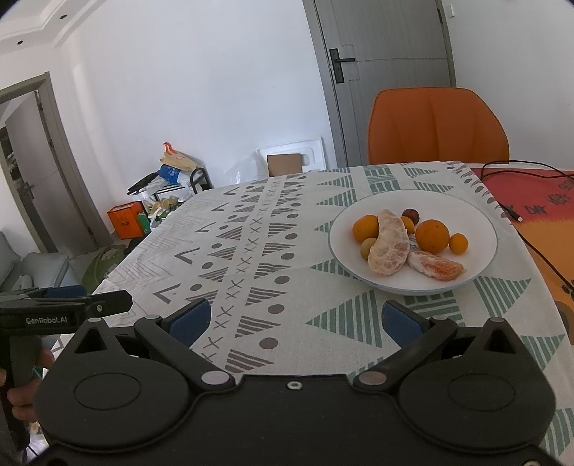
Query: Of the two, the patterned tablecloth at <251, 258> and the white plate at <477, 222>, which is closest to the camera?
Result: the white plate
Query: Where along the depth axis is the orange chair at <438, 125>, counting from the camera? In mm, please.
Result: 704mm
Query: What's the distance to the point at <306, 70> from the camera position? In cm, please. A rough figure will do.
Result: 145cm
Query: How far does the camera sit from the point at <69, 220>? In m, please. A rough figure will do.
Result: 2.14m
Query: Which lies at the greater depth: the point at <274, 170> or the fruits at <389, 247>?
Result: the point at <274, 170>
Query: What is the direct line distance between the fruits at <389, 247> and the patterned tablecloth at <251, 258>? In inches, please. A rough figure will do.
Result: 8in
